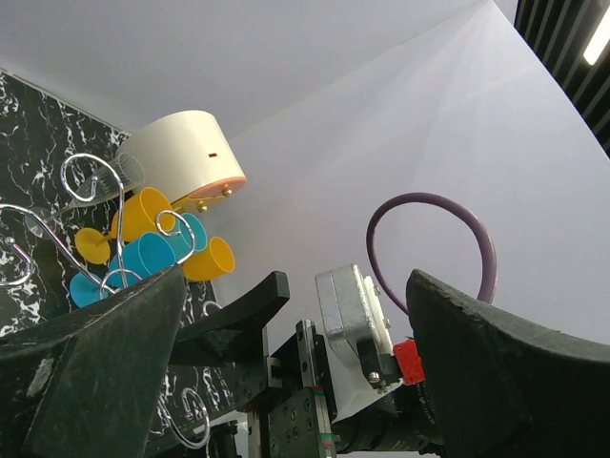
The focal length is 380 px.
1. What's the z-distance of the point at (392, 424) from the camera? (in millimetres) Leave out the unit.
250
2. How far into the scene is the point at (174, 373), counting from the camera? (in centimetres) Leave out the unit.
75.5
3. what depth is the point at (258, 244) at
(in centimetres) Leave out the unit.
103.5
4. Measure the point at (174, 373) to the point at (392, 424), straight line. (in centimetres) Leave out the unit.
61.5
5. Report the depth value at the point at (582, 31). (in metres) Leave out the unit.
2.729
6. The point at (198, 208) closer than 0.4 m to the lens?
No.
